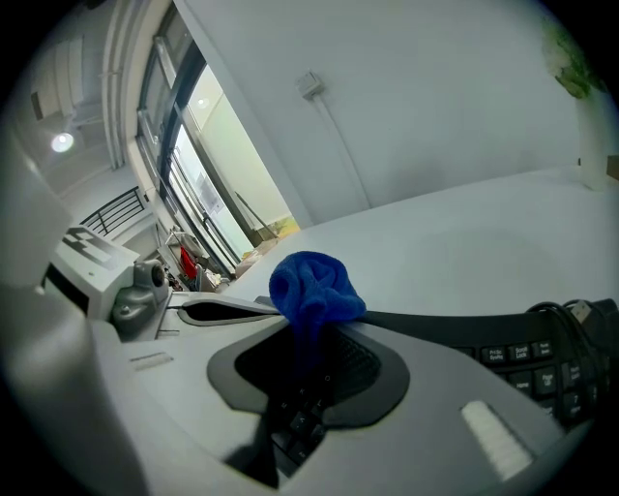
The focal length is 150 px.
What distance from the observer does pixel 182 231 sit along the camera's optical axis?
8.262ft

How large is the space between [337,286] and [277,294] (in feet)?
0.145

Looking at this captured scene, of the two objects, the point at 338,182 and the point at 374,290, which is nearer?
the point at 374,290

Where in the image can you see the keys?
(520, 352)

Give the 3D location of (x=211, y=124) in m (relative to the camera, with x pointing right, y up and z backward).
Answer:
(-0.987, 1.160, -1.029)

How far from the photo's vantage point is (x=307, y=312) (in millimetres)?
91

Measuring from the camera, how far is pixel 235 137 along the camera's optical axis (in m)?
1.020

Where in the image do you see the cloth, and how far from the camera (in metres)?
[311,284], 0.098 metres

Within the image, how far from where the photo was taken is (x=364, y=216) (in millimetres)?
431

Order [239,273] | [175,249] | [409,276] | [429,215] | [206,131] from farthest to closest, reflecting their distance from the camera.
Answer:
[175,249], [206,131], [239,273], [429,215], [409,276]

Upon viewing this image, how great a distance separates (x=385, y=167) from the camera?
0.460m

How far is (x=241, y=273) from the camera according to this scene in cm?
78.5

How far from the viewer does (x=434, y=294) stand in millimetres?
127

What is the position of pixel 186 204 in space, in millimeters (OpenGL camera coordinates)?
(-2236, 672, -2089)

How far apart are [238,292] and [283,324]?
34.6 centimetres

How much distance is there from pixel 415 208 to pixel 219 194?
70.19 inches

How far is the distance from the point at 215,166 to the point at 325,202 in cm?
143.4

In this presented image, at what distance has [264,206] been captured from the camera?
133.0 cm

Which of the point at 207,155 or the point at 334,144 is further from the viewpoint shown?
the point at 207,155
